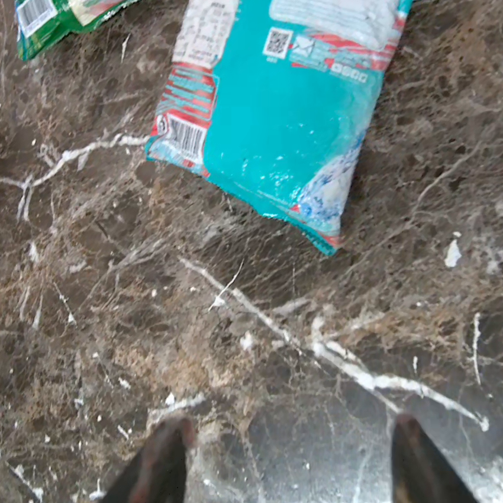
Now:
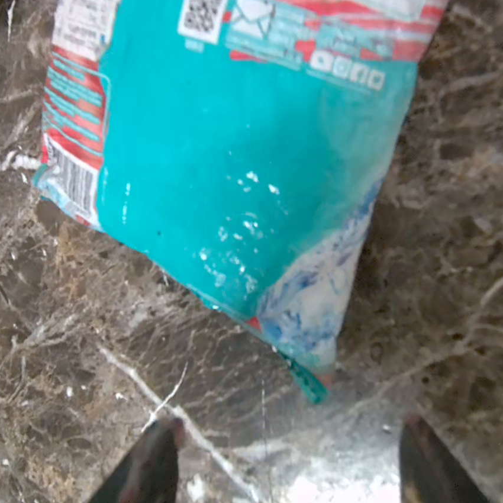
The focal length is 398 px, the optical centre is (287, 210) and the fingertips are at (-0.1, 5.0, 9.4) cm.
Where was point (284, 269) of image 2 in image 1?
[315, 173]
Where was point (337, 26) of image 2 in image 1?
[345, 52]
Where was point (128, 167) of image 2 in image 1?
[227, 125]
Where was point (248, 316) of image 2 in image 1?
[292, 204]
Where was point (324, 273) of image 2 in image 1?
[335, 175]
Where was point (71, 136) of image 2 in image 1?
[189, 111]
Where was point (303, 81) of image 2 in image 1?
[327, 77]
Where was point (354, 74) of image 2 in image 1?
[352, 74]
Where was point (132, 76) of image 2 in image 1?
[234, 75]
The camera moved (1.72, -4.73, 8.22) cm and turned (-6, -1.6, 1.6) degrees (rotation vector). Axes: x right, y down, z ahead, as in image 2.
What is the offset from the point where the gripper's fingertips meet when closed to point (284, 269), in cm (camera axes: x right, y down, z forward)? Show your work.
Same point in image 1: (315, 173)
Lens distortion: small
Without the rotation = (315, 173) rotated by (6, 1.6, -1.6) degrees = (325, 129)
Disparity in y = 129 - 269 = -140 px
Pixels from centre = 129 - 210 = -81 px
Depth = (focal length * move down - pixels from centre * move ahead) / disparity = (398 * (-4.73) - (-81) * 8.22) / (-140) = (-1882.54 - (-665.82)) / (-140) = -1216.72 / (-140) = 8.7 cm
Right of the camera = (x - centre x) * depth / focal length = (284 - 287) * 8.7 / 398 = -0.1 cm
Down from the camera = (y - centre y) * depth / focal length = (269 - 210) * 8.7 / 398 = 1.3 cm
Offset = (right, down, depth) - fingertips = (-0.1, 1.3, 8.7) - (-0.1, 5.0, 9.4) = (0.0, -3.7, -0.7) cm
Is that point where the fingertips would close? no
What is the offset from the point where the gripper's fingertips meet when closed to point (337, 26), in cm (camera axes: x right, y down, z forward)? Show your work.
Same point in image 1: (345, 52)
Lens distortion: small, but non-square pixels can throw off triangulation
Depth by eye: about 8.4 cm
Right of the camera: about 1.0 cm
Down from the camera: about -3.6 cm
Offset = (right, down, depth) - fingertips = (1.0, -3.6, 8.4) - (-0.1, 5.0, 9.4) = (1.1, -8.6, -1.0) cm
Is that point where the fingertips would close? no
